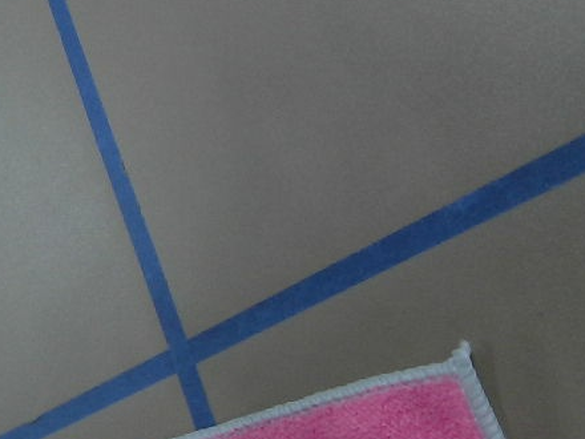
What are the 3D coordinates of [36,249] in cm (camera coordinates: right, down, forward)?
(-12.3, 1.4, 29.4)

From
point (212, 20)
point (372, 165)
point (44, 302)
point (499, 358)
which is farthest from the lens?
point (44, 302)

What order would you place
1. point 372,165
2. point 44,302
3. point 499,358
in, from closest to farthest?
point 499,358 → point 372,165 → point 44,302

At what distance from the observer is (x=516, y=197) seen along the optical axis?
189mm

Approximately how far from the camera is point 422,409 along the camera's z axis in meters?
0.199

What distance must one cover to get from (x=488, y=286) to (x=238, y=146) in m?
0.107

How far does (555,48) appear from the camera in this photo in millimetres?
185

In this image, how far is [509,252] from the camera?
0.620 ft

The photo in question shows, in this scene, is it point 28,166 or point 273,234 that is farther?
point 28,166

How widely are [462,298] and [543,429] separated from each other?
0.043 meters

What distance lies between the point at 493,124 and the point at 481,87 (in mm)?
13

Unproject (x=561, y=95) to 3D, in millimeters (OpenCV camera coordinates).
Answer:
(81, -37, 184)

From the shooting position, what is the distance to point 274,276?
9.00 inches

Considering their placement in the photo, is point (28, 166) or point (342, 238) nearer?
point (342, 238)

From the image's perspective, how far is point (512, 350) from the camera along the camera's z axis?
187mm

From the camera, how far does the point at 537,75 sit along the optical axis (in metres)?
0.187

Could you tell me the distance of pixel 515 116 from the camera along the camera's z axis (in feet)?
0.623

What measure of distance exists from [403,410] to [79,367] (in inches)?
5.96

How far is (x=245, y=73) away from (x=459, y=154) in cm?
9.2

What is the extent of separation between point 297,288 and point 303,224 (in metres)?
0.023

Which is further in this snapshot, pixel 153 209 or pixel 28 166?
pixel 28 166

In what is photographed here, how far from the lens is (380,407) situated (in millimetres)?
204

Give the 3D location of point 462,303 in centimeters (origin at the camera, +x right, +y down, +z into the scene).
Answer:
(5.3, 2.7, 19.5)
